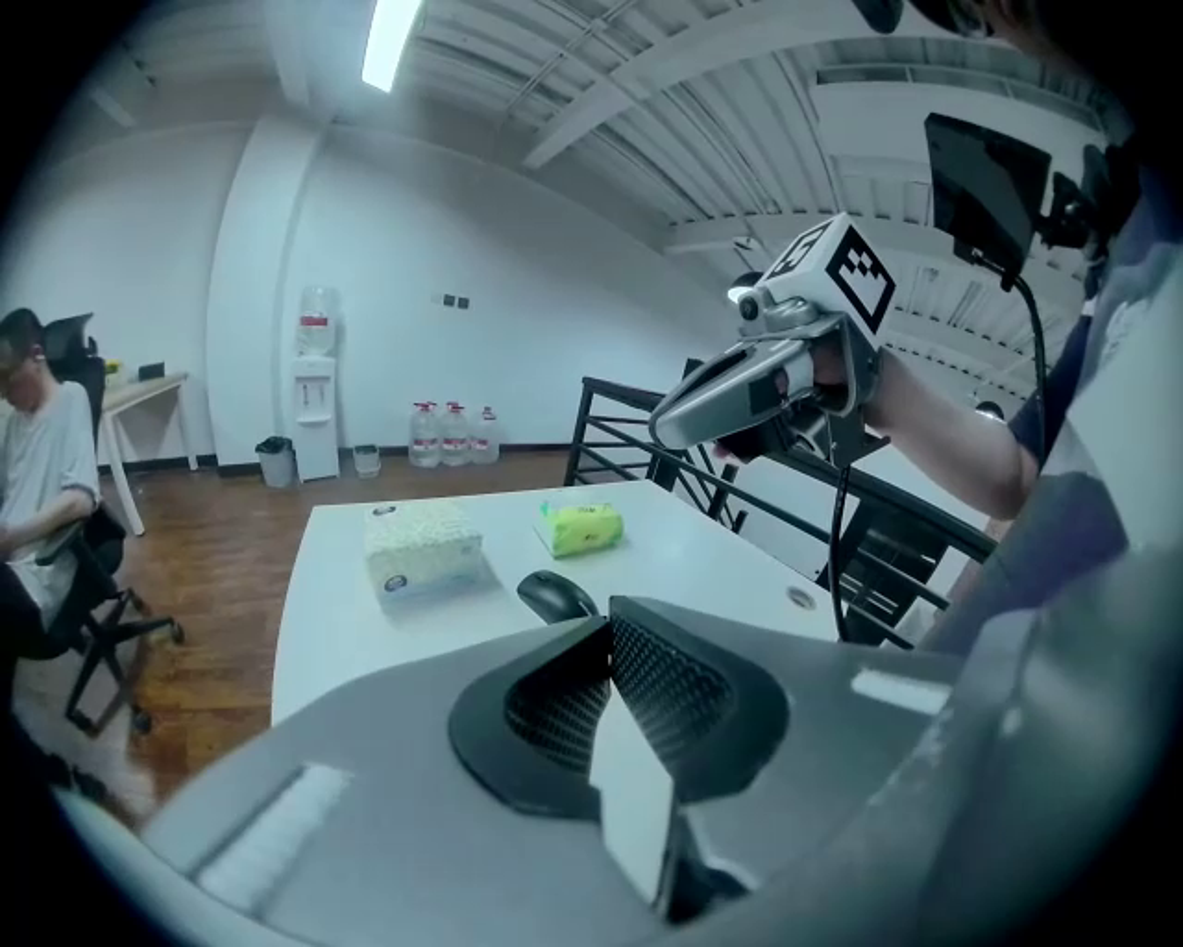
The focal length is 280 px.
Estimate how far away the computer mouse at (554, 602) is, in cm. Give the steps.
Physical size ≈ 5.4 cm
Edges: (542, 616), (572, 583)
Size in pixels = √((572 - 542)² + (616 - 583)²) = 45 px
Depth = focal length × physical size / size in pixels = 280 × 5.4 / 45 = 33.6 cm
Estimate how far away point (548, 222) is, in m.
2.106
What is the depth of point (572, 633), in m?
0.089
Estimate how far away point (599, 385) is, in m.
1.597
